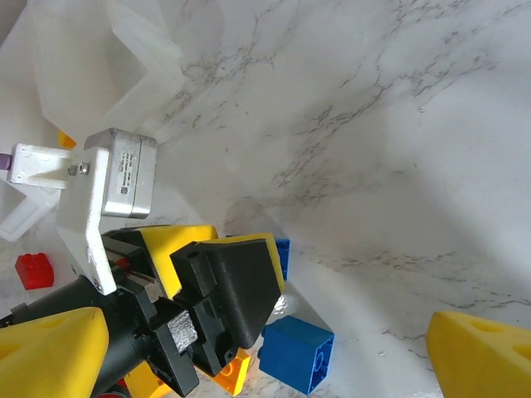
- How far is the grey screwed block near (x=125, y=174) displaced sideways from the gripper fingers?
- Left 6.7 cm
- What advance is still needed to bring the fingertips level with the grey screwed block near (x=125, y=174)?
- Roughly 7.5 cm
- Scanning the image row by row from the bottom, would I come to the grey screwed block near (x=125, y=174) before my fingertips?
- No
